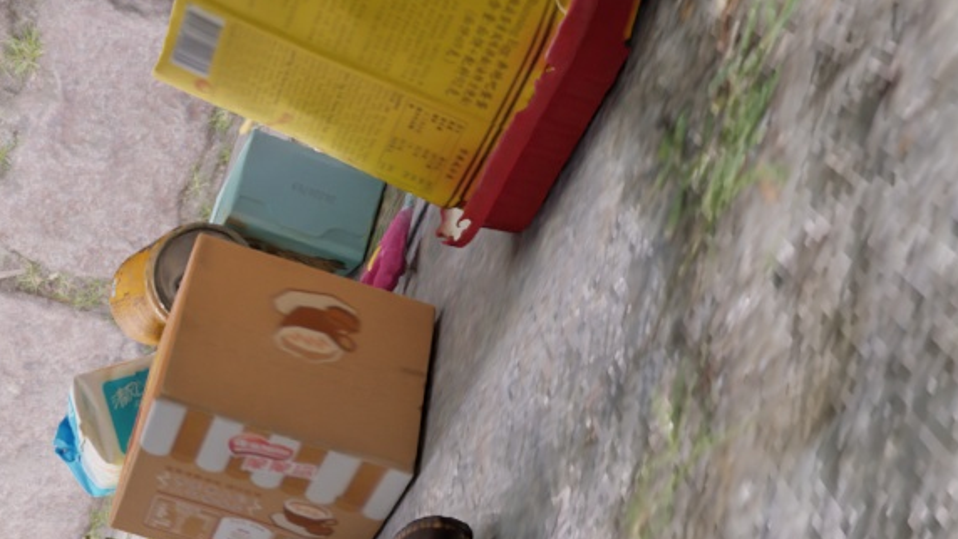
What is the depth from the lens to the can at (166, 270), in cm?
83.5
